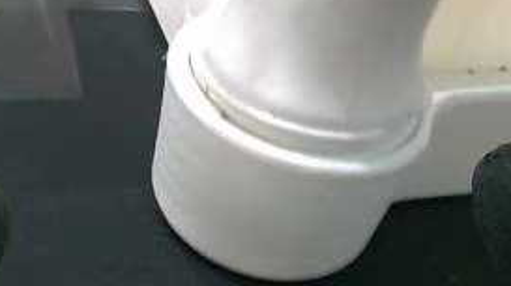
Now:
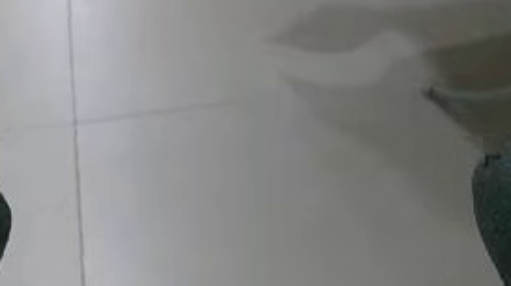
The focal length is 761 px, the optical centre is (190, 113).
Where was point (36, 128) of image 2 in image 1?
out of view
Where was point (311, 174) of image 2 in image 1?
out of view
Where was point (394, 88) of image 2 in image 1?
out of view
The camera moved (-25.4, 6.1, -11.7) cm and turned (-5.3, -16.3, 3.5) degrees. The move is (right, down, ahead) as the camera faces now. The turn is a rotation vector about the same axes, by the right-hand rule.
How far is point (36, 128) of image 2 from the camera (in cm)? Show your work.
In image 1: out of view, so can't triangulate
Depth by eye ≈ 107.9 cm
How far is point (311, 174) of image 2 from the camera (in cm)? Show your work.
In image 1: out of view, so can't triangulate
Depth by eye ≈ 99.0 cm
